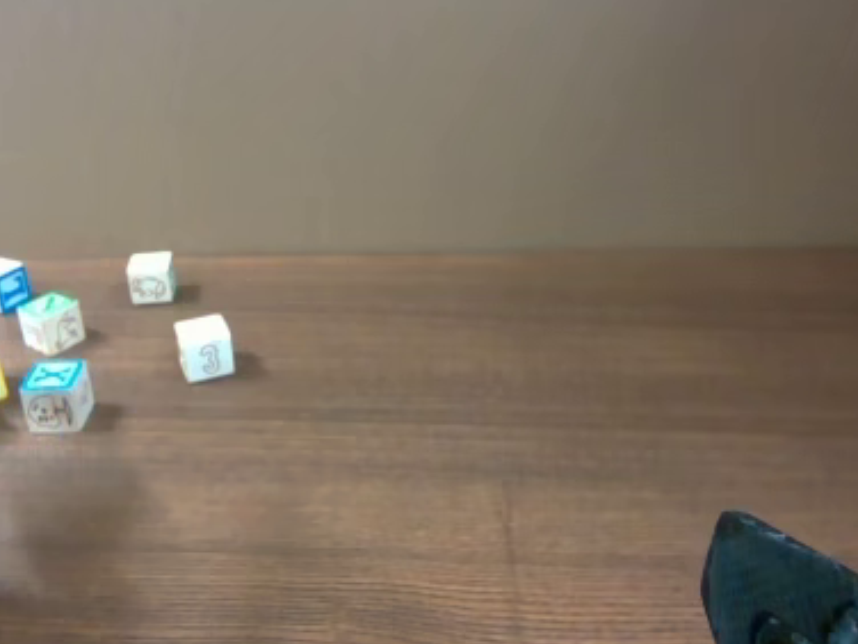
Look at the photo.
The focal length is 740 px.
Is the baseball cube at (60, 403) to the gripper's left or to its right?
left
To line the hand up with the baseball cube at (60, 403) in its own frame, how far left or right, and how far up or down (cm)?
16.3 centimeters left, 16.5 centimeters down
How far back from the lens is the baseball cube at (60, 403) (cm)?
approx. 41.1 centimeters
